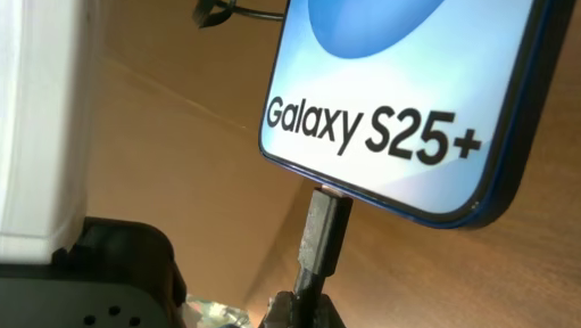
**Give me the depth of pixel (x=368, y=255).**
Around 550 mm.

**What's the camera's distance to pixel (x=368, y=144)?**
Around 72 mm.

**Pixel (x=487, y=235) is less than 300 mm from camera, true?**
No.

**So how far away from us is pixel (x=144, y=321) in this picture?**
Around 214 mm.

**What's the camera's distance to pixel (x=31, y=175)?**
Around 195 mm.

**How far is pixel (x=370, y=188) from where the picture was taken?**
Around 70 mm.

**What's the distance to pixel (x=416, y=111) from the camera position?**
Around 64 mm.

